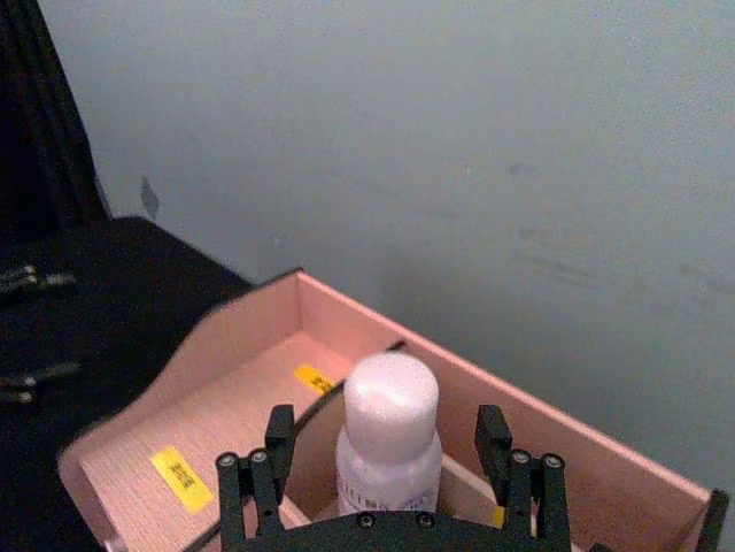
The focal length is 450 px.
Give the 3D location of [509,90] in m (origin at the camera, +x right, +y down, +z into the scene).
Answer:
(0.088, -0.113, 0.272)

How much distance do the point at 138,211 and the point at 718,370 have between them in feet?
2.69

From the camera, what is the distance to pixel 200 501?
0.24m

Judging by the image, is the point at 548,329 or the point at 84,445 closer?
the point at 84,445

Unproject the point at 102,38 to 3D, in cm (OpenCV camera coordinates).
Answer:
(-36.1, -32.7, 61.7)

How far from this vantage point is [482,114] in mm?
290

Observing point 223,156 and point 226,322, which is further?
point 223,156

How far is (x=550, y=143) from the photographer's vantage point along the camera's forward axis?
269mm

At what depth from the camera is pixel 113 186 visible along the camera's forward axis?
835 mm

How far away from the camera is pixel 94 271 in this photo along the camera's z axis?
0.62 meters

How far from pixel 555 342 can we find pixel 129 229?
0.68 m

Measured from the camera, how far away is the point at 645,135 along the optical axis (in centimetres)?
23.4

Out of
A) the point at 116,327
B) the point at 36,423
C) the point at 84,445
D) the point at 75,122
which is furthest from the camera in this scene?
the point at 75,122

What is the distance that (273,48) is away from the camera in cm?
39.7

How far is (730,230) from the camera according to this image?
8.88 inches

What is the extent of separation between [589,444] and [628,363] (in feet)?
0.34

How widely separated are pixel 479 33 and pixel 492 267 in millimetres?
155

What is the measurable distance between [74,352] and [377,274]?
0.33 metres

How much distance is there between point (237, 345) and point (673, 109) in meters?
0.30

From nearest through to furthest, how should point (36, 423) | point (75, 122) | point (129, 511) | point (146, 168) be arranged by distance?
point (129, 511) → point (36, 423) → point (146, 168) → point (75, 122)

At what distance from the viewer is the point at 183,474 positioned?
0.26 metres

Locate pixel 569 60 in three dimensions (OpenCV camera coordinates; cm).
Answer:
(11.1, -11.8, 24.4)

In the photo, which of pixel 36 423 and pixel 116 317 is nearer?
pixel 36 423
